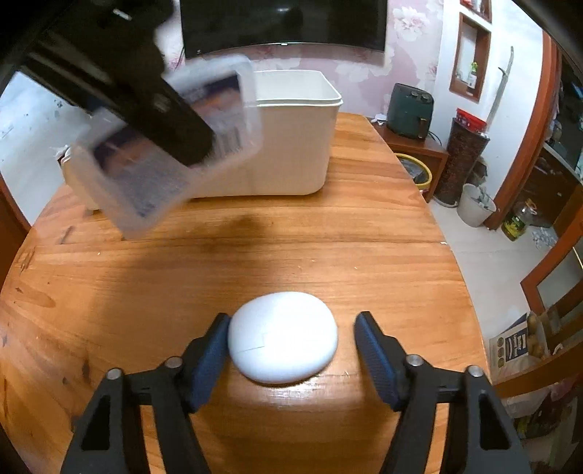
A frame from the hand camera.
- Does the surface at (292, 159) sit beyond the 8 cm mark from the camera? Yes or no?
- yes
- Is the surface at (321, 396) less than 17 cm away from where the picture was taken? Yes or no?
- yes
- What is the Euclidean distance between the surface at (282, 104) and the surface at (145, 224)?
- 10.5 cm
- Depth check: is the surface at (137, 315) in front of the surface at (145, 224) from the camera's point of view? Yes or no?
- no
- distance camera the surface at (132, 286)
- 13.3 cm
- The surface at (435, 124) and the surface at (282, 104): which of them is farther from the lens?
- the surface at (435, 124)
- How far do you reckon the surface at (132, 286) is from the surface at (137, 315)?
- 2.6 cm
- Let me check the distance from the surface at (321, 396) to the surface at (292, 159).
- 15.2 cm
